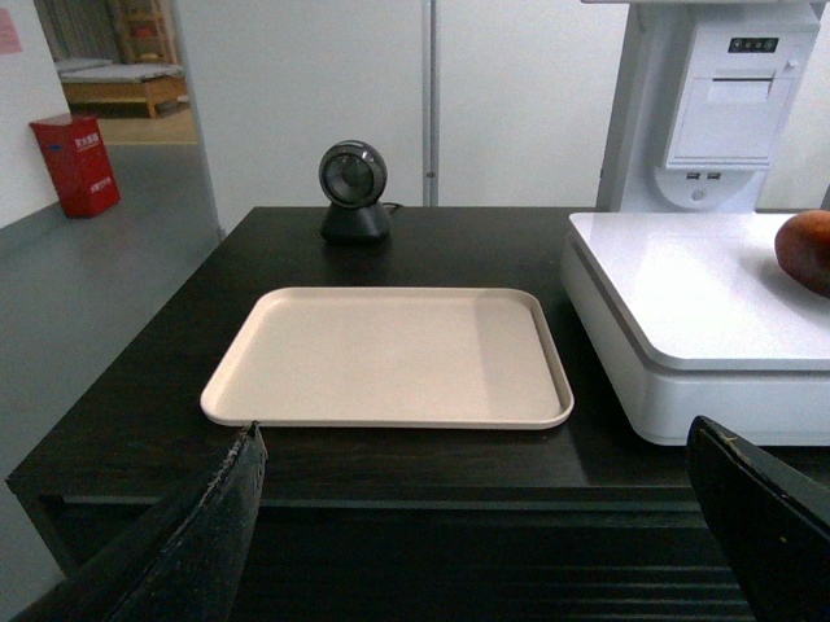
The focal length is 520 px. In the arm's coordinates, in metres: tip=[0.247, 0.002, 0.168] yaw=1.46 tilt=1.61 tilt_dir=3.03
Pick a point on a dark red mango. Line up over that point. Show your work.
Dark red mango: at (807, 253)
Where the gripper would land: below the picture
Gap right in the picture ~ 0.288 m
Gap up in the picture ~ 0.301 m
Picture right, in the arm's axes = (cos(yaw), sin(yaw)) = (cos(1.46), sin(1.46)) = (0.111, 0.994)
Picture up, in the arm's axes = (-sin(yaw), cos(yaw)) = (-0.994, 0.111)
Move = gap right * picture right + gap up * picture up = 0.288 * (0.111, 0.994) + 0.301 * (-0.994, 0.111) = (-0.267, 0.320) m
Target = tip + move = (0.247, 0.002) + (-0.267, 0.320) = (-0.020, 0.322) m
Distance to move = sqrt((-0.267)**2 + 0.320**2) = 0.417 m
Lined up to begin with (within 0.02 m)? 0.417 >= 0.02, so no
